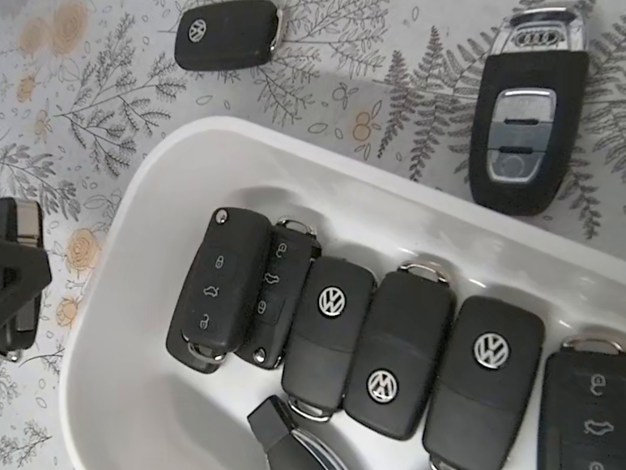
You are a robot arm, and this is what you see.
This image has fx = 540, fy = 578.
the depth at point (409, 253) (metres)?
Its depth is about 0.250 m.
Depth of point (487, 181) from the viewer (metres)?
Its depth is about 0.232 m.
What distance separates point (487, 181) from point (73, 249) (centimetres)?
I'd say 26.1 cm.
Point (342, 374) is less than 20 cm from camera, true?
no
